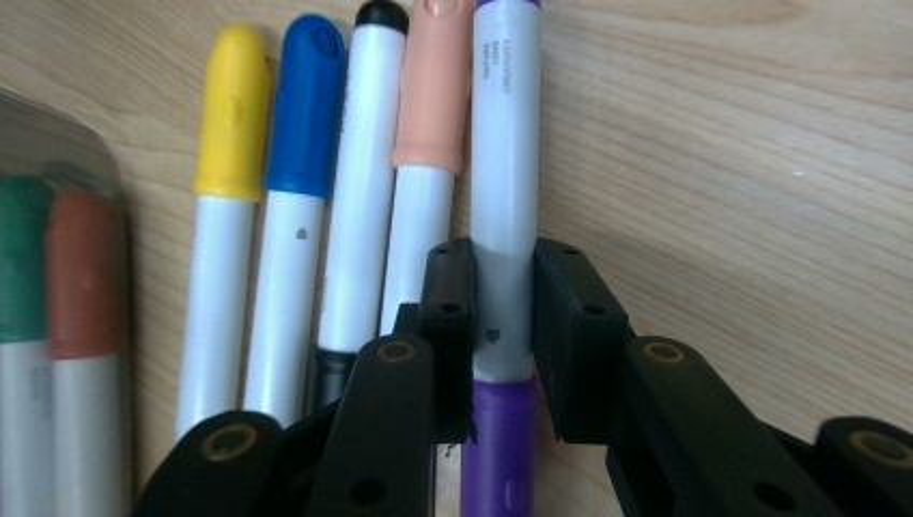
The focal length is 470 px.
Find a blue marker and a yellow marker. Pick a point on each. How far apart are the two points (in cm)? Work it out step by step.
Blue marker: at (313, 70), depth: about 11.9 cm
Yellow marker: at (235, 104), depth: about 12.3 cm
Gap across the image: about 2.3 cm
Depth gap = 12.3 - 11.9 = 0.4 cm
Total distance = sqrt(gap across the image^2 + depth gap^2) = sqrt(2.3^2 + 0.4^2) = 2.3 cm
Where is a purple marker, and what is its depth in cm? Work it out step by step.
Location: (496, 201)
Edge pixels: (476, 257), (532, 259)
Apparent size = sqrt((532 - 476)^2 + (259 - 257)^2) = 56 px
Actual size: about 1.1 cm
Depth = focal length * actual size / apparent size = 470 * 1.1 / 56 = 9.2 cm
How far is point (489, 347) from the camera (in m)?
0.093
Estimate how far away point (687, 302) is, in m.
0.114
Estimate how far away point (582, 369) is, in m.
0.075
